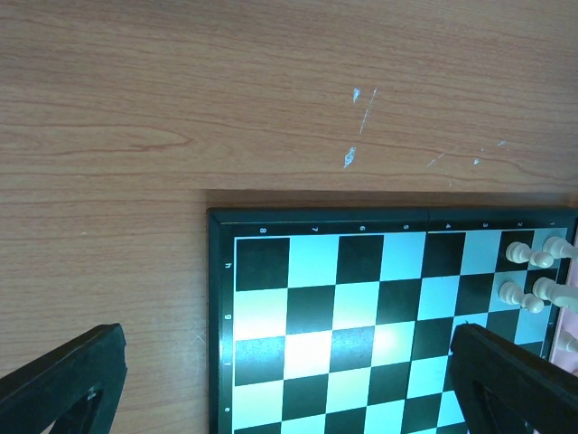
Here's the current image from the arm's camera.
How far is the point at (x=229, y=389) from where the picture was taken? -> 21.9cm
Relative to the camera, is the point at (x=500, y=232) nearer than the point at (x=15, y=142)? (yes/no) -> no
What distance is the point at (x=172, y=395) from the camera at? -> 22.7cm
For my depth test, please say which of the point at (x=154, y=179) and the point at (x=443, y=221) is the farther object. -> the point at (x=443, y=221)
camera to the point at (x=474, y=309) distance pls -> 26.1cm
